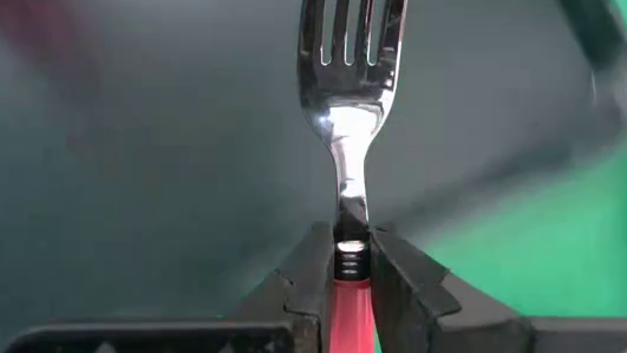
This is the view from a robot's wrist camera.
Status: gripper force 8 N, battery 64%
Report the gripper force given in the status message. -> 8 N
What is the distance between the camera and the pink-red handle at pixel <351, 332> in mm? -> roughly 100 mm
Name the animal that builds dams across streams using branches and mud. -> Beavers build dams across streams using branches and mud.
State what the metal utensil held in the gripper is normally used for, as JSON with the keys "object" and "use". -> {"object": "fork", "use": "picking up and eating food"}
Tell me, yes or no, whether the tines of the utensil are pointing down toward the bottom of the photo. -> No, they point up.
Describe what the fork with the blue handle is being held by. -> The fork's handle is actually pinkish-red, not blue, and it is held between the dark jaws of a gripper.
